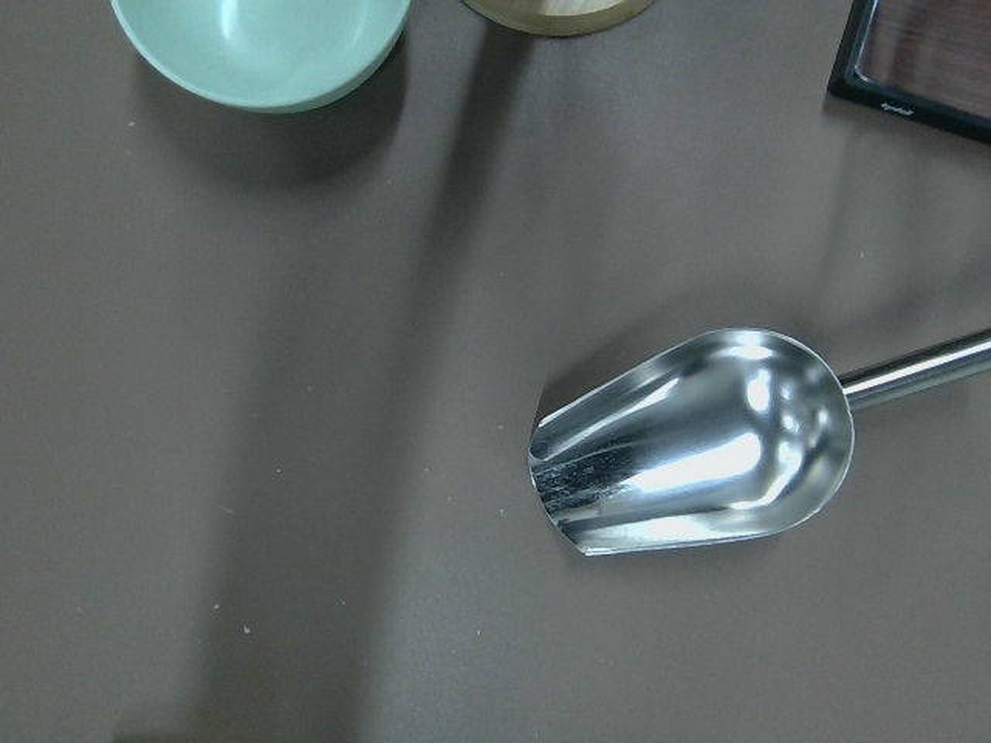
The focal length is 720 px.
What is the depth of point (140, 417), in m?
0.362
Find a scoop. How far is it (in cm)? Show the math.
Pixel: (697, 440)
Endpoints: (751, 329), (774, 532)
Size in pixels = √((774 − 751)² + (532 − 329)²) = 204 px
Real size ≈ 9.7 cm
Distance = focal length × real size / size in pixels = 720 × 9.7 / 204 = 34.2 cm
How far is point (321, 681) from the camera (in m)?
0.367
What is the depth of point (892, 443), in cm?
36.5
